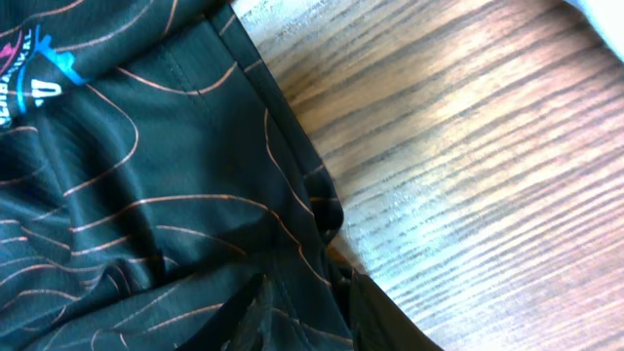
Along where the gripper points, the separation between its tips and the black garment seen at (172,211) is 25 millimetres.
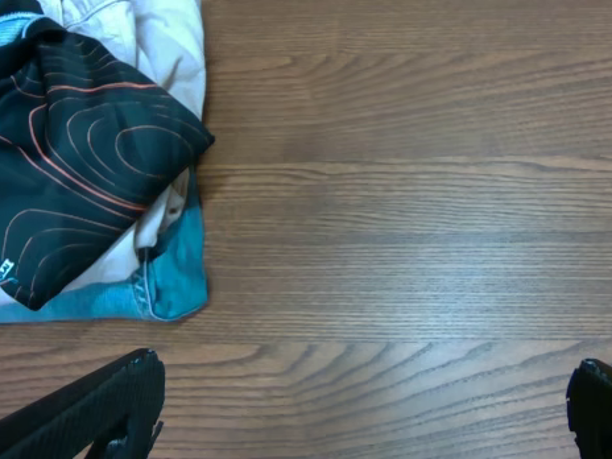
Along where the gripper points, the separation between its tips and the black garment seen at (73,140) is 184 millimetres.
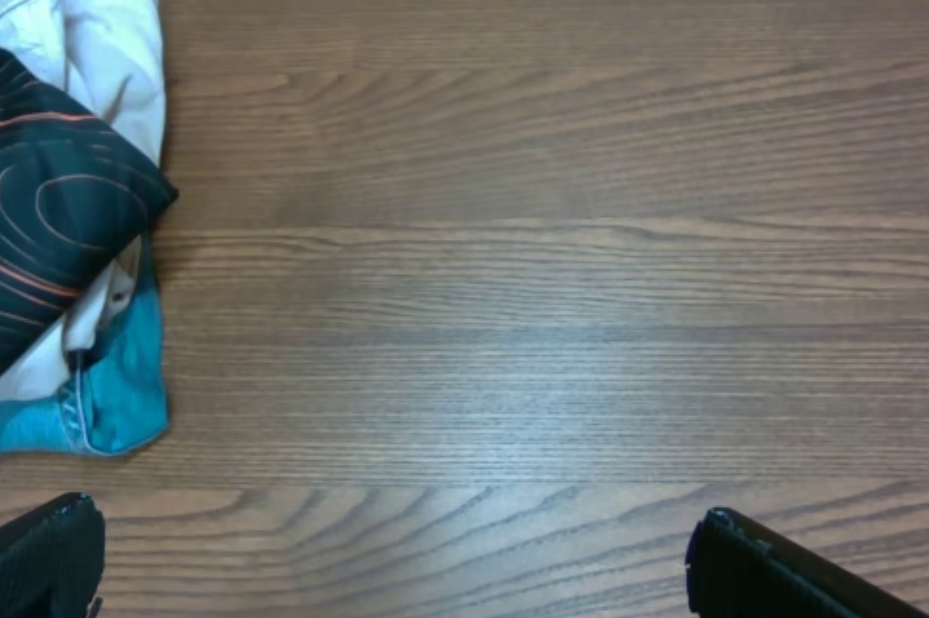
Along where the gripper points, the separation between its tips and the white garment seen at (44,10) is 302 millimetres.
